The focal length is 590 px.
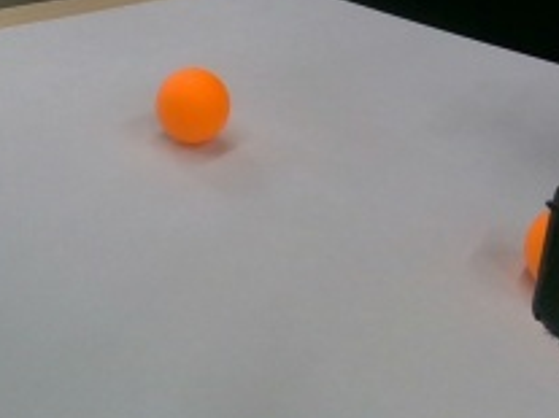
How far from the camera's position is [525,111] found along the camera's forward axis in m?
0.431

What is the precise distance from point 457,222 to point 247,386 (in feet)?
0.490

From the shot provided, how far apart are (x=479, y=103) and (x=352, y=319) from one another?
0.254 metres

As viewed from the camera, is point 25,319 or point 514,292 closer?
point 25,319

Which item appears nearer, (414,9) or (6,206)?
(6,206)

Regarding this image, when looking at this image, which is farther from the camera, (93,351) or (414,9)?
(414,9)

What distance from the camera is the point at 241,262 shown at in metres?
0.246

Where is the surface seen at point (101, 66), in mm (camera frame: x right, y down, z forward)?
(-121, -97, 383)

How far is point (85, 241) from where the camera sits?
23.8 cm

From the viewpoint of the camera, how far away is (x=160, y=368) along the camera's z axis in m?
0.195

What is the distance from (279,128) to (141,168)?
0.095 meters

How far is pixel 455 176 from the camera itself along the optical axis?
33.7 centimetres

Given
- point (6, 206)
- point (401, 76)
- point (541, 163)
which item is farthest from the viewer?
point (401, 76)

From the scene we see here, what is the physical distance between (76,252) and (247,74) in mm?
220

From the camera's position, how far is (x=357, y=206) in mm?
295

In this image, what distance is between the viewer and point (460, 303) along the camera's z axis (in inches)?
9.85

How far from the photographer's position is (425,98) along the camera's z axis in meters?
0.423

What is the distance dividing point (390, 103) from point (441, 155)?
0.067m

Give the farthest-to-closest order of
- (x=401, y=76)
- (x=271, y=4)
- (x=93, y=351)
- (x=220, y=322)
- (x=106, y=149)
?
1. (x=271, y=4)
2. (x=401, y=76)
3. (x=106, y=149)
4. (x=220, y=322)
5. (x=93, y=351)

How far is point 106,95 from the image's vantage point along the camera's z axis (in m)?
0.348

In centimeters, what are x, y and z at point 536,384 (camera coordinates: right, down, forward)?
(8.8, 6.1, 22.2)

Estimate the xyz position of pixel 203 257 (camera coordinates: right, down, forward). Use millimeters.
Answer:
(-32, 20, 243)

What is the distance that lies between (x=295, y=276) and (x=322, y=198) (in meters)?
0.062
